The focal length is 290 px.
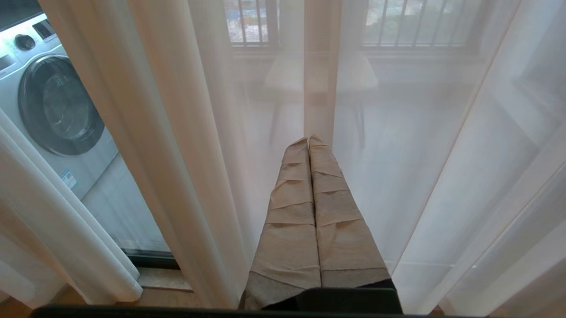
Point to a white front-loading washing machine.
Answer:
[52, 110]

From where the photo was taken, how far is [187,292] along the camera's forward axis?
39.98 inches

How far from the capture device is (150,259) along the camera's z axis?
1.069 m

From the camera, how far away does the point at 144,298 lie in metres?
1.009
